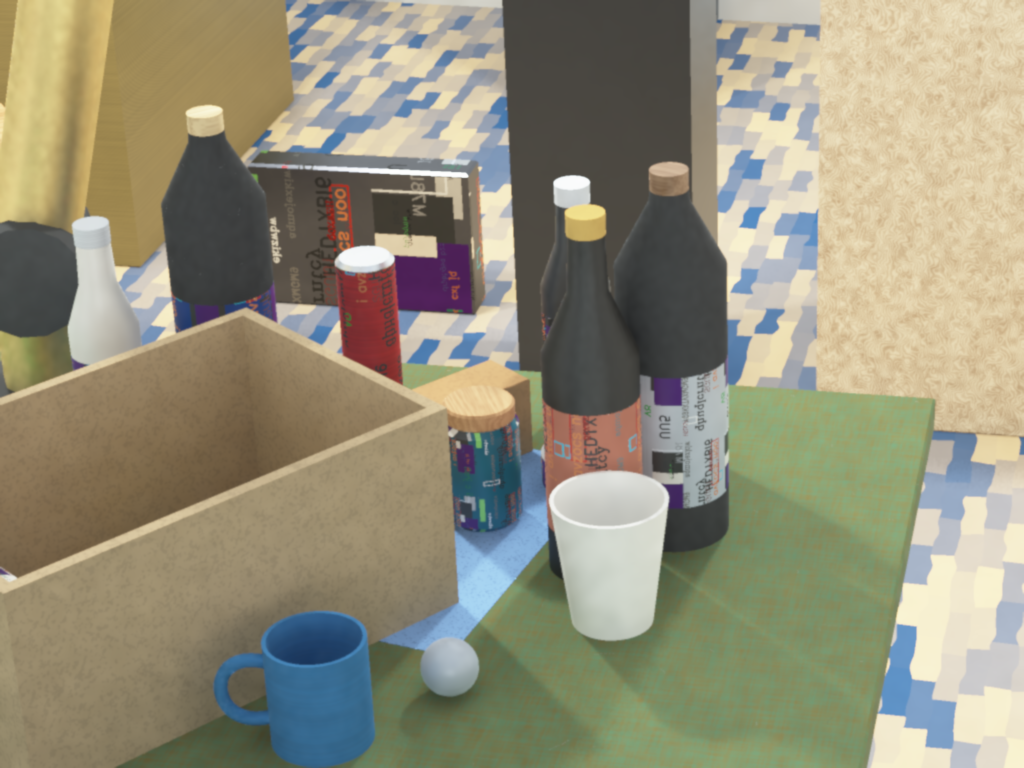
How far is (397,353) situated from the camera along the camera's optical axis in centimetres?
224.9

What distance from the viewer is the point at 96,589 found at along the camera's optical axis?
1694 mm

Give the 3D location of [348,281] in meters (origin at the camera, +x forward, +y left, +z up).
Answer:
(2.204, 0.145, 0.091)

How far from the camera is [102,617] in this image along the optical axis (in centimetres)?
170.5

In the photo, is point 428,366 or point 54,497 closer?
point 54,497

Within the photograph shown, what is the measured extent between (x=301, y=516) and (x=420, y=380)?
1.670 feet

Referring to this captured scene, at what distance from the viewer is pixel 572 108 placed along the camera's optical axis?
3361mm

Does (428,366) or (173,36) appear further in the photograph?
(173,36)

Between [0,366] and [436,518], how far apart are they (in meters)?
0.577

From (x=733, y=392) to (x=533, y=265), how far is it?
1262 millimetres

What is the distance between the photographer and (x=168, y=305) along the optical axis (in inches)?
155.50

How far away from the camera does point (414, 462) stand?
1856mm

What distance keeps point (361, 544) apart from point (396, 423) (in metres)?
0.094

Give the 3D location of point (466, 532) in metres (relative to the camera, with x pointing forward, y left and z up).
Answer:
(2.033, 0.037, -0.122)

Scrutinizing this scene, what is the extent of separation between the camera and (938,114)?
127.72 inches

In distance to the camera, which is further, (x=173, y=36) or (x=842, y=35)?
(x=173, y=36)

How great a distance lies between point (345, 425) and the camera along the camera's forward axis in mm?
1959
